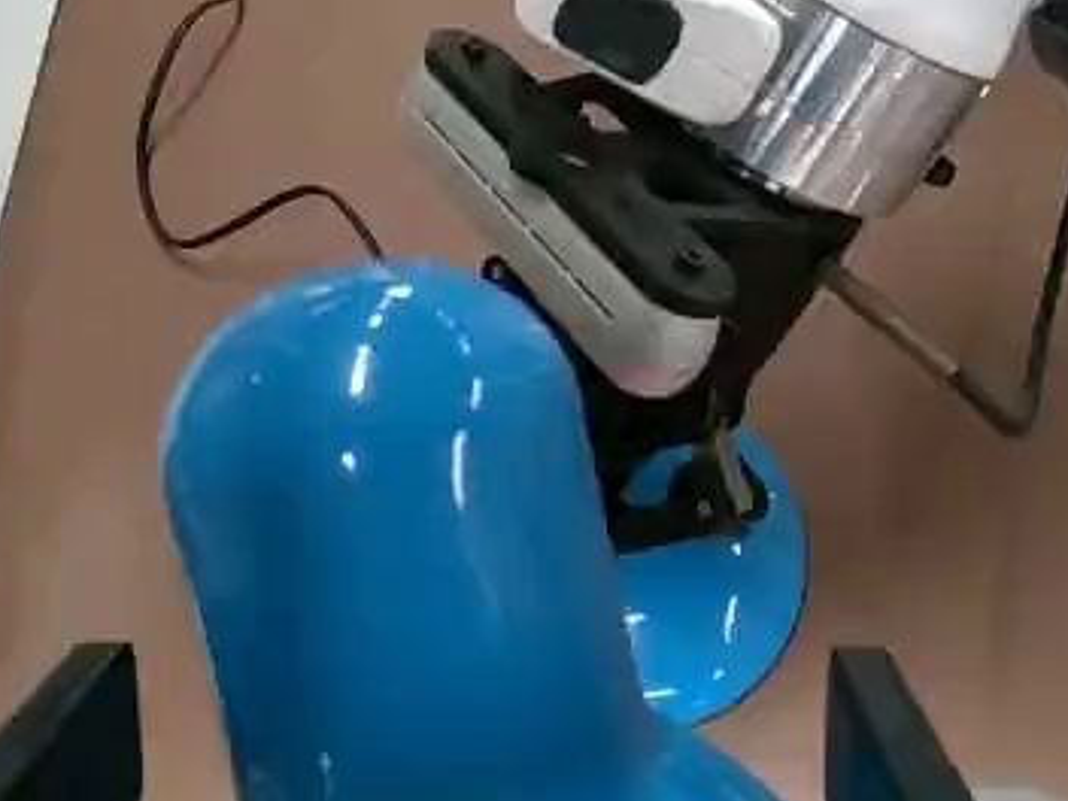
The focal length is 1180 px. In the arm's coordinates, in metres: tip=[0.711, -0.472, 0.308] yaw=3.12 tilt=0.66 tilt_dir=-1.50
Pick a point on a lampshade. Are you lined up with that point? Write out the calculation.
Lampshade: pixel (444, 662)
Going straight down, the gripper lands at: (489, 665)
Offset right in the image: about -0.003 m
Offset up in the image: about -0.004 m
Image right, in the arm's axes = (cos(yaw), sin(yaw)) = (cos(3.12), sin(3.12)) = (-1.000, 0.022)
Image up, in the arm's axes = (-sin(yaw), cos(yaw)) = (-0.022, -1.000)
Move = offset right * image right + offset up * image up = -0.003 * (-1.000, 0.022) + (-0.004) * (-0.022, -1.000) = (0.003, 0.004) m
Target = tip + move = (0.711, -0.472) + (0.003, 0.004) = (0.714, -0.468) m
Length of the move = sqrt(0.003^2 + 0.004^2) = 0.005 m
Lined up (within 0.02 m)? 0.005 < 0.02, so yes
